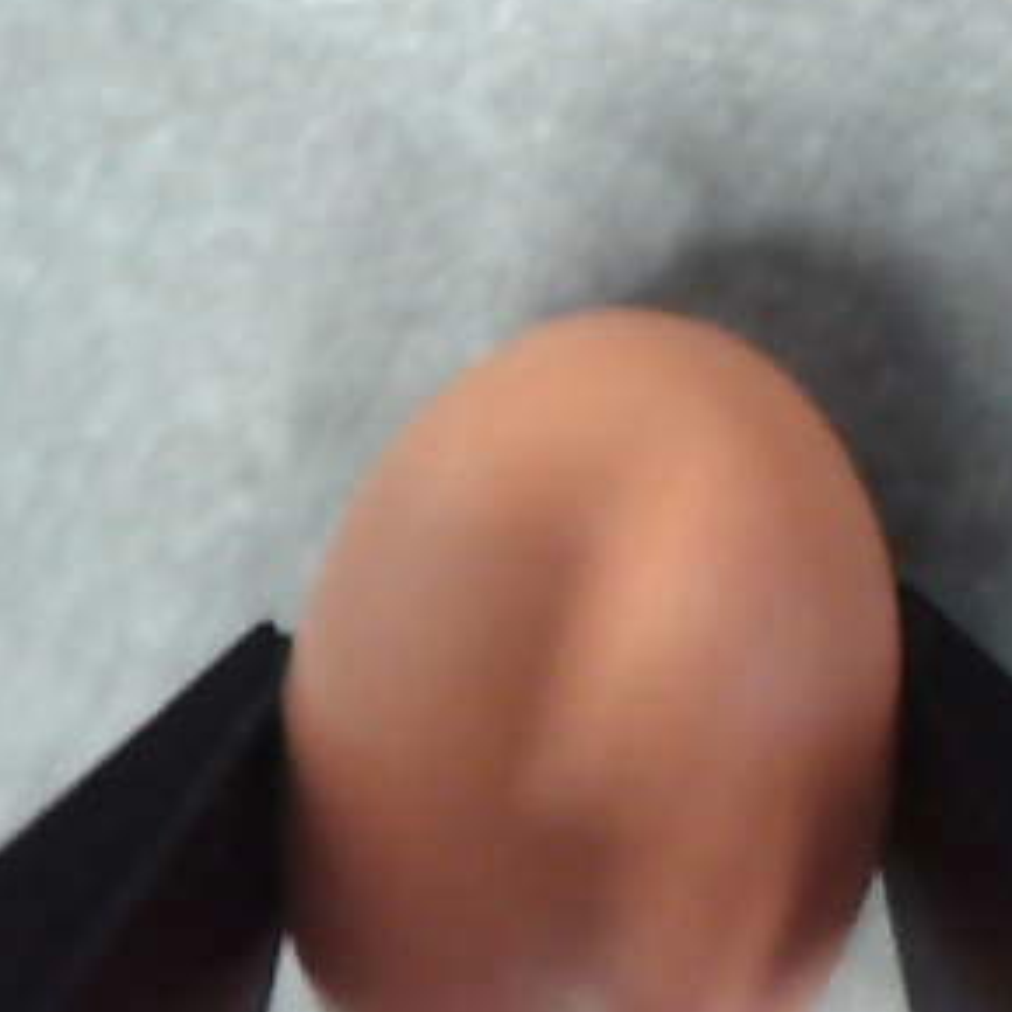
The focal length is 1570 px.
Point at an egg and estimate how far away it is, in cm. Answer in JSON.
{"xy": [593, 684], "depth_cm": 9.4}
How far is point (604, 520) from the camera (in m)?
0.099
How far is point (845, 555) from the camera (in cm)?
10.4
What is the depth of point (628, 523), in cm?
9.9
